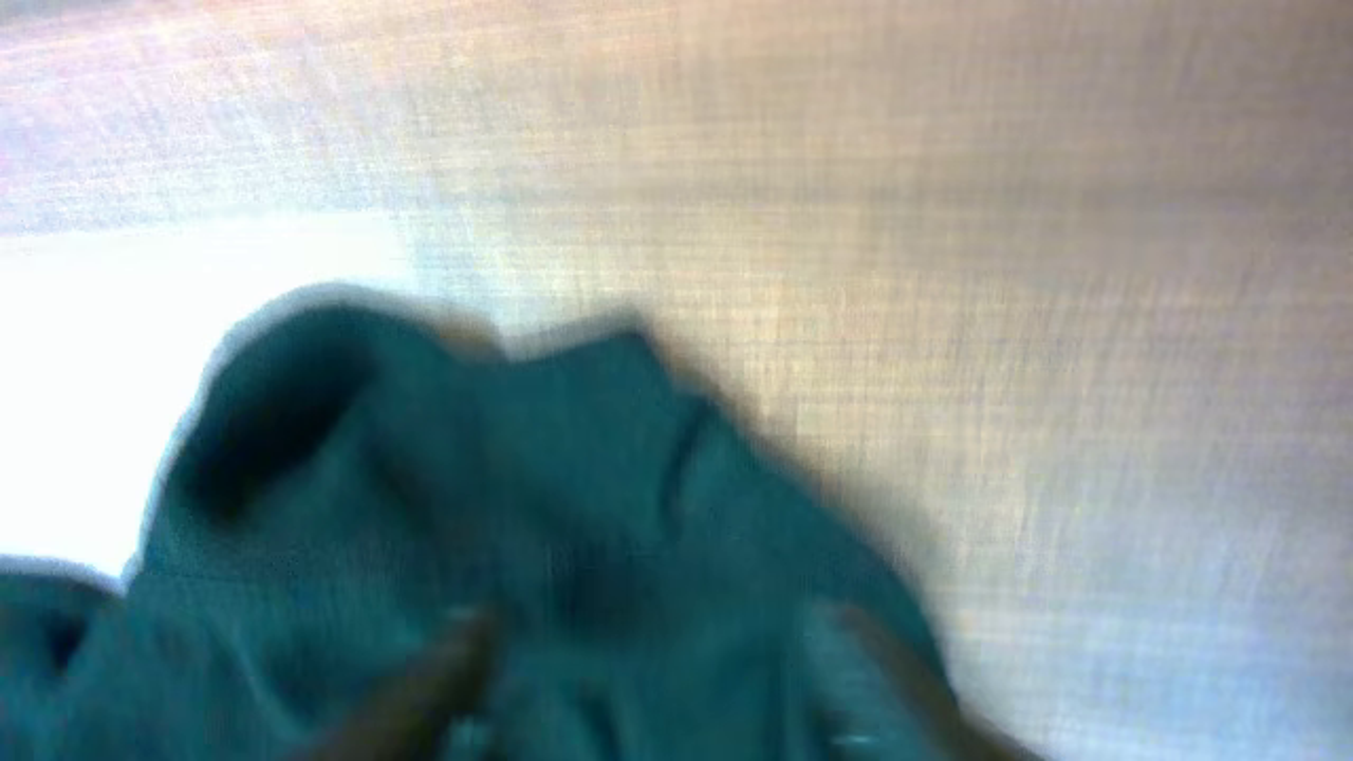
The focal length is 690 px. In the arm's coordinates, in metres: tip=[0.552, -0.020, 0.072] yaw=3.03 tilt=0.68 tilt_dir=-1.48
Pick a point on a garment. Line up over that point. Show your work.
Garment: at (411, 478)
Where the gripper would land: (718, 593)
Error right in the image ~ -0.083 m
Error up in the image ~ 0.028 m
Image right, in the arm's axes = (cos(yaw), sin(yaw)) = (cos(3.03), sin(3.03)) = (-0.994, 0.111)
Image up, in the arm's axes = (-sin(yaw), cos(yaw)) = (-0.111, -0.994)
Move = error right * image right + error up * image up = -0.083 * (-0.994, 0.111) + 0.028 * (-0.111, -0.994) = (0.079, -0.037) m
Target = tip + move = (0.552, -0.020) + (0.079, -0.037) = (0.631, -0.057) m
Length of the move = sqrt(0.079**2 + (-0.037)**2) = 0.087 m
Lined up before moving (within 0.02 m)? 0.087 >= 0.02, so no
